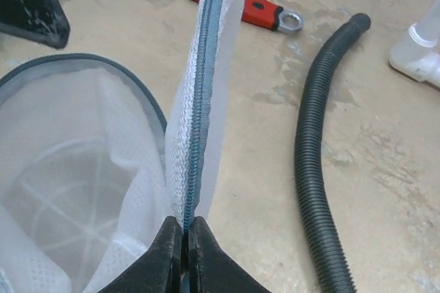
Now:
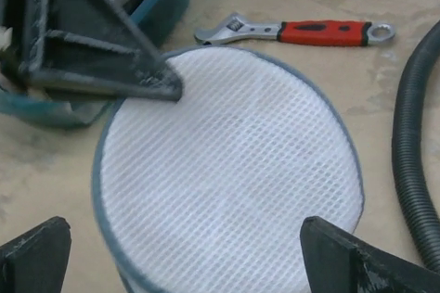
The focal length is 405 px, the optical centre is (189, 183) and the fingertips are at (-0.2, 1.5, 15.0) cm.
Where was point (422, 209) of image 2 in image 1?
[322, 212]
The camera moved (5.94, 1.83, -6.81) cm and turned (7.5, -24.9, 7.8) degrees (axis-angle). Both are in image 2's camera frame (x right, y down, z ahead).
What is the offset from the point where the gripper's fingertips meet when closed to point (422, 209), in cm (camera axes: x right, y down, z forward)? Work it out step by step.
In image 1: (322, 212)
Lens distortion: small
Without the rotation = (322, 212) rotated by (-7.5, 24.9, -7.8) degrees = (581, 245)
Parallax in x = 581 - 422 = 159 px
Pixels from centre = 581 - 189 = 392 px
Depth = (focal length · move right - pixels from centre · move ahead) / parallax = (405 · 5.94 - 392 · (-6.81)) / 159 = (2405.7 - (-2669.52)) / 159 = 5075.22 / 159 = 31.9 cm
Right of the camera ≈ 18.6 cm
Down from the camera ≈ 2.0 cm
From the fingertips = (right, down, depth) - fingertips = (18.6, 2.0, 31.9) - (-0.2, 1.5, 15.0) = (18.8, 0.5, 16.9) cm
Between the fingers? no
